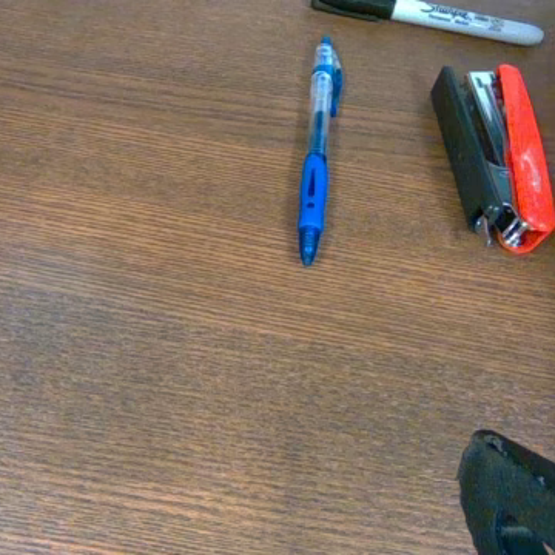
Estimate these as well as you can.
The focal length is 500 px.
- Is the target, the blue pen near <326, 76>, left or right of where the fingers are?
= right
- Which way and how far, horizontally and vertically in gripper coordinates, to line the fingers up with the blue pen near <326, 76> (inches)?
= 2.1 to the right; 2.1 up
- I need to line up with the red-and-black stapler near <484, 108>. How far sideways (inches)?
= 5.0 to the right
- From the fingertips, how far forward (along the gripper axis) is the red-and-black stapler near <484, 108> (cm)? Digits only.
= 18.1
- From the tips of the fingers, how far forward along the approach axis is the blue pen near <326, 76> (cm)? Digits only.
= 20.5
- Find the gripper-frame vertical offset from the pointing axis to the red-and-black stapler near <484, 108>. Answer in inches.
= 1.6 up
